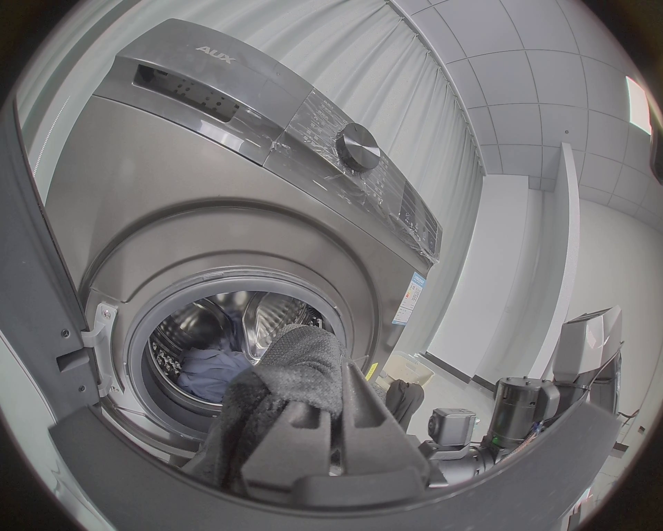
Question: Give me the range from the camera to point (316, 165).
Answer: Roughly 170 millimetres.

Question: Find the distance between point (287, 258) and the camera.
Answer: 198 millimetres or so.

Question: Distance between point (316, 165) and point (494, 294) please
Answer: That's roughly 2557 millimetres.

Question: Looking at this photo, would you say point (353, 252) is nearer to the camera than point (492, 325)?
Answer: Yes.

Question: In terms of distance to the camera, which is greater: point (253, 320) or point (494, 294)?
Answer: Point (494, 294) is the more distant one.

